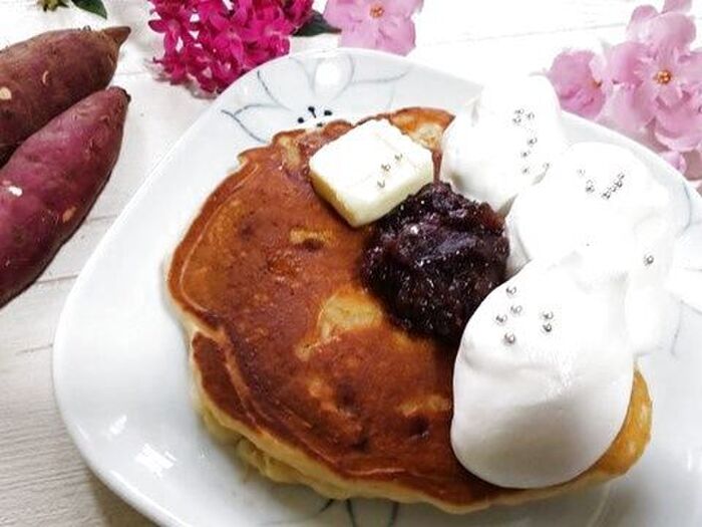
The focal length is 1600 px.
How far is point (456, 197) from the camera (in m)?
0.447
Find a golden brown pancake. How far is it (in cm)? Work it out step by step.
Pixel: (328, 341)
Edge pixels: (204, 205), (480, 506)
Size in the image = sqrt((480 - 204)**2 + (506 - 205)**2) = 408 px
Physical size ~ 11.0 cm
Depth = focal length * physical size / size in the image = 1600 * 11.0 / 408 = 43.1 cm
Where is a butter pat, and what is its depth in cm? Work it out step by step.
Pixel: (370, 171)
Edge pixels: (314, 187), (430, 154)
Size in the image = sqrt((430 - 314)**2 + (187 - 154)**2) = 121 px
Physical size ~ 3.5 cm
Depth = focal length * physical size / size in the image = 1600 * 3.5 / 121 = 46.3 cm
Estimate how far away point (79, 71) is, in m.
0.537
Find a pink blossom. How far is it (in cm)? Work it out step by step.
Pixel: (579, 82)
Edge pixels: (567, 51), (593, 117)
Size in the image = sqrt((593 - 567)**2 + (117 - 51)**2) = 71 px
Physical size ~ 2.5 cm
Depth = focal length * physical size / size in the image = 1600 * 2.5 / 71 = 56.3 cm
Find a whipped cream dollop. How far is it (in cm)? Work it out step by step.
Pixel: (544, 373)
Edge pixels: (499, 484), (594, 251)
Size in the image = sqrt((594 - 499)**2 + (484 - 251)**2) = 252 px
Physical size ~ 6.3 cm
Depth = focal length * physical size / size in the image = 1600 * 6.3 / 252 = 40.0 cm
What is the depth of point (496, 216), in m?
0.443
